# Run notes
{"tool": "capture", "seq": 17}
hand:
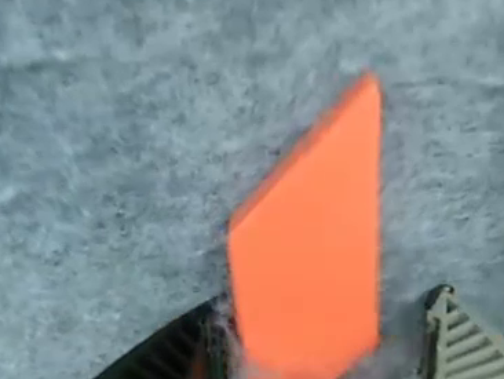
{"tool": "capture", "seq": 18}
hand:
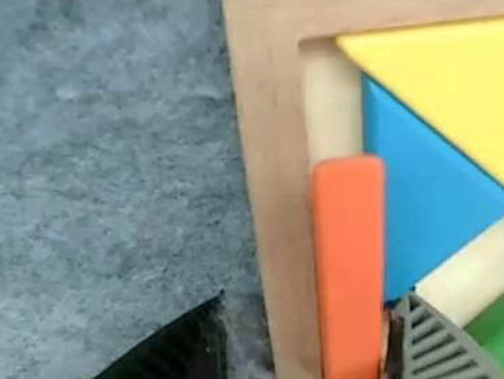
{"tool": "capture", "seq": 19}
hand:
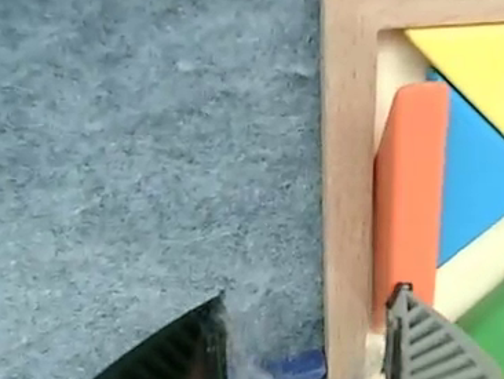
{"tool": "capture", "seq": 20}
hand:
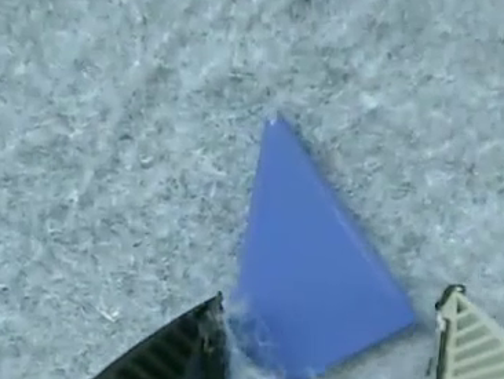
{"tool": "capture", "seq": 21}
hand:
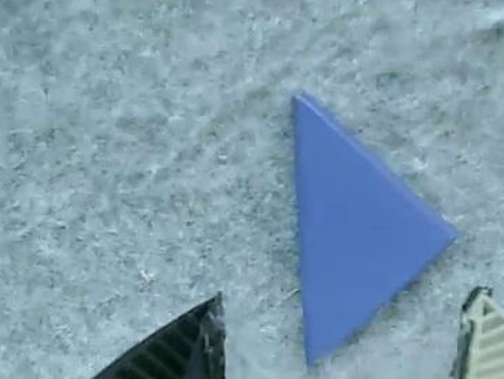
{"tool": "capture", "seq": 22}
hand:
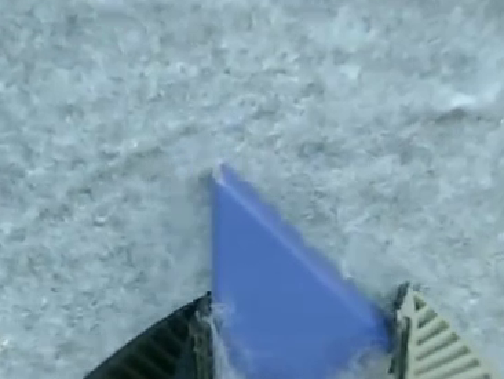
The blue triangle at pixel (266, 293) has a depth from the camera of 4.4 in.
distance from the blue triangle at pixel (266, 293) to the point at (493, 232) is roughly 1.7 in
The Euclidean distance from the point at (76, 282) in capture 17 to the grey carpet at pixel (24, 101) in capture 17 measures 1.4 in.
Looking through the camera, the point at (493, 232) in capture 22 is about 4.5 in away.
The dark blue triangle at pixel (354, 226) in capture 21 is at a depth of 5.5 in.
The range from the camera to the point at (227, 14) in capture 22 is 3.8 in.
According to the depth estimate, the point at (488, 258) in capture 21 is 5.6 in from the camera.
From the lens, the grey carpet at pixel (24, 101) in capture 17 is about 3.9 in away.
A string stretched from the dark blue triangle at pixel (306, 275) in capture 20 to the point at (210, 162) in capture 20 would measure 1.1 in.
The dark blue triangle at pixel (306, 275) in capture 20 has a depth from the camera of 4.5 in.
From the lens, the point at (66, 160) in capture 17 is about 4.1 in away.
